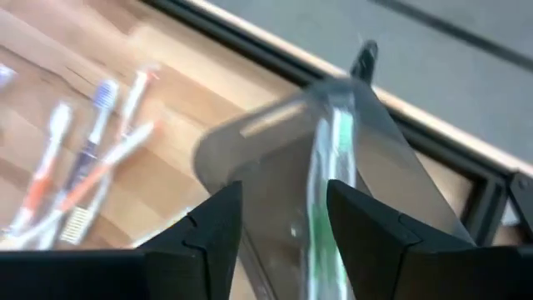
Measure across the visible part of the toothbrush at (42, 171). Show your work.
Real size ≈ 12.7 cm
Endpoints: (19, 233), (67, 105)
Size in pixels = √((67 - 19)² + (233 - 105)²) = 137 px
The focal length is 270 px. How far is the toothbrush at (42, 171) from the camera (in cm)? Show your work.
Depth = focal length × real size / size in pixels = 270 × 12.7 / 137 = 25.0 cm
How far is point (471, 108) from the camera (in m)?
1.172
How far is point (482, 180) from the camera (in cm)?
24.0
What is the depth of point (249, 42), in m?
0.289
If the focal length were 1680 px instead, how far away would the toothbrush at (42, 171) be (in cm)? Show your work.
Depth = focal length × real size / size in pixels = 1680 × 12.7 / 137 = 155.7 cm
